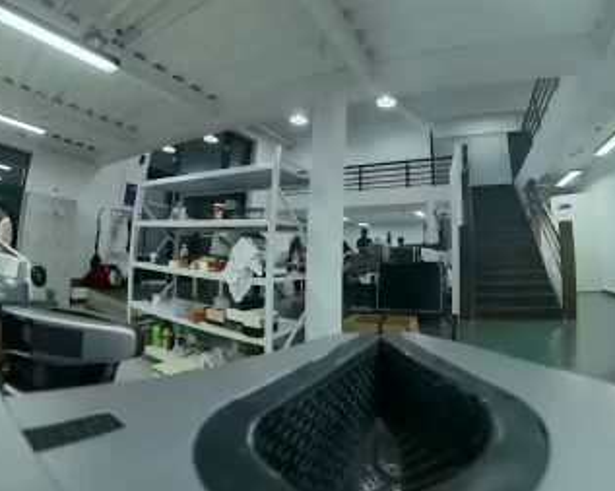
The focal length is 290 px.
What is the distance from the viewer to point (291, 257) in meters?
2.62

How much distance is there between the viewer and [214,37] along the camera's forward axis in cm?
211.8

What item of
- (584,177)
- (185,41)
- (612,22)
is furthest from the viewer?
(584,177)

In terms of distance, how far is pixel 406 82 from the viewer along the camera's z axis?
2160 millimetres

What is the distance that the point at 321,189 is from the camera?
2.47 metres

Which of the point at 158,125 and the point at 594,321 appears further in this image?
the point at 158,125

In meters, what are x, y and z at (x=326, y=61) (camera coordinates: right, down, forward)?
(0.110, -1.644, 2.331)

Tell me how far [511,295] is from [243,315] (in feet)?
11.75

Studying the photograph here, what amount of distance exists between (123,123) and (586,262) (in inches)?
327.68

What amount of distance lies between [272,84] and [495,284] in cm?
405.7

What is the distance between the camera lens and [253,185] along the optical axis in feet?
9.15

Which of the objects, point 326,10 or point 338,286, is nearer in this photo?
point 326,10

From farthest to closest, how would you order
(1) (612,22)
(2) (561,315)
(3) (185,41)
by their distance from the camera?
1. (2) (561,315)
2. (3) (185,41)
3. (1) (612,22)

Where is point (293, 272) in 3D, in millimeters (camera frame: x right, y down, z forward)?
(-116, 230, 2557)

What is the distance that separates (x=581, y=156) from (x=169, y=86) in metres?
6.21

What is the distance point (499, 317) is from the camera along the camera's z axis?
340.3cm

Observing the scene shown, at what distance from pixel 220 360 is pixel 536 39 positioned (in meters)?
3.88

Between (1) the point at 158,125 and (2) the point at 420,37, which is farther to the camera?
(1) the point at 158,125

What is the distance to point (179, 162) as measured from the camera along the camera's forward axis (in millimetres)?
6334

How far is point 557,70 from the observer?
4.938 feet

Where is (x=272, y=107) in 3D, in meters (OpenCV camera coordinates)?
(-0.407, -1.398, 2.869)

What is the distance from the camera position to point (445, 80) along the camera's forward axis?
1.99 m

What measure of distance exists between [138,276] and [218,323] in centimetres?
497.6
